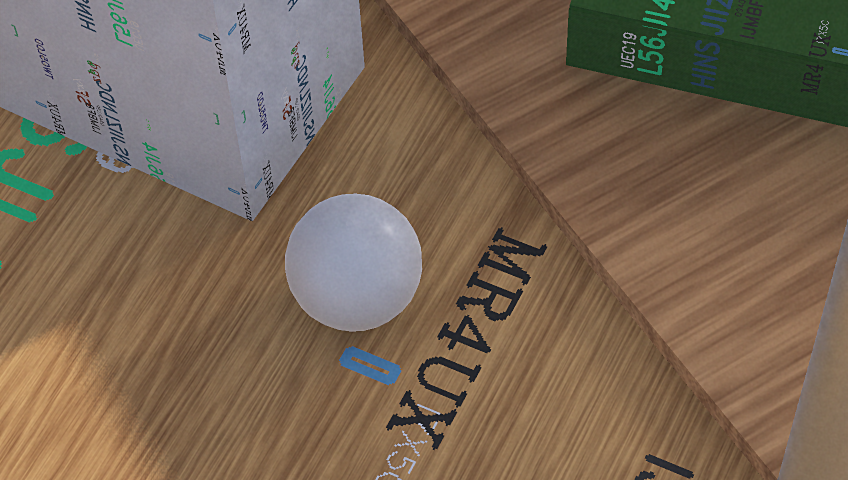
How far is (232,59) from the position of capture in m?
0.530

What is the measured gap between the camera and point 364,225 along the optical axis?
1.771ft

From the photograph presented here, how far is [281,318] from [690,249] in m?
0.123

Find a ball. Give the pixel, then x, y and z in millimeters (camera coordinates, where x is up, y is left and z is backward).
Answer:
(353,262), at (-6, 20, -536)

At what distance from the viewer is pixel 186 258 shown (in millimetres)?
583

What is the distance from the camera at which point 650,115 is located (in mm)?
599

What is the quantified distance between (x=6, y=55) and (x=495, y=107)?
0.498 ft

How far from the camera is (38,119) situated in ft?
2.001

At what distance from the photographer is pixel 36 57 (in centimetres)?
57.9

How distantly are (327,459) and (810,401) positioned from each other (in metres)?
0.148

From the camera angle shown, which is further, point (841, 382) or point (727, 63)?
point (727, 63)

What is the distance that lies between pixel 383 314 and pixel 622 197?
0.285 feet

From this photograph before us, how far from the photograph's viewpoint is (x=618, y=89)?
605 millimetres

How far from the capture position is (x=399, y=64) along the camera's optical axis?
62.3cm

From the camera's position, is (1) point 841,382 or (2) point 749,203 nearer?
(1) point 841,382

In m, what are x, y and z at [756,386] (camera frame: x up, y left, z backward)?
(-0.041, -0.094, -0.543)

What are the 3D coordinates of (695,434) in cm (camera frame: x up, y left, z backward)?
(-5.5, -7.7, -54.4)

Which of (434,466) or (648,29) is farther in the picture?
(648,29)
